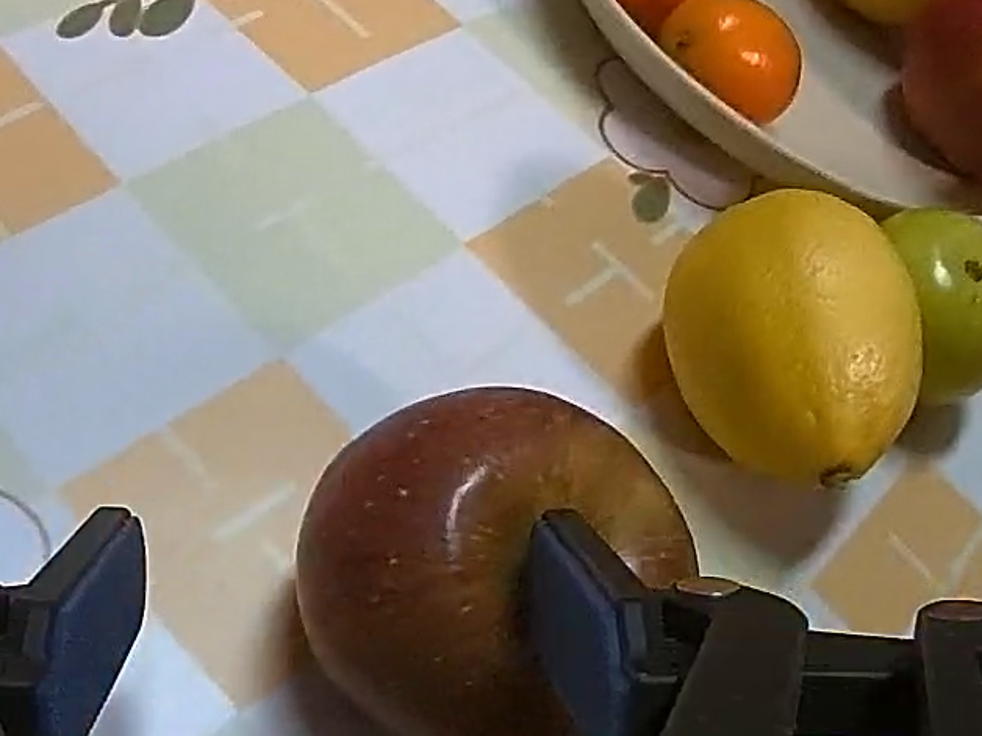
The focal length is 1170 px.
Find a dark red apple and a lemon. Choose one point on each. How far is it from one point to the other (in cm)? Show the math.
Dark red apple: at (415, 527), depth ≈ 16.3 cm
Lemon: at (788, 308), depth ≈ 21.8 cm
Gap across the image ≈ 8.3 cm
Depth gap = 21.8 - 16.3 = 5.5 cm
Distance = sqrt(gap across the image^2 + depth gap^2) = sqrt(8.3^2 + 5.5^2) = 10.0 cm
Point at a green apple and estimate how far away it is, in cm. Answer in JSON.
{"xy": [971, 300], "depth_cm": 24.3}
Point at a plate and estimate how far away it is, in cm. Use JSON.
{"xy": [859, 61], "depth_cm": 34.6}
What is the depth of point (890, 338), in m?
0.219
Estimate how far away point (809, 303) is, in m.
0.217
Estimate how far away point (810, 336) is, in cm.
21.5
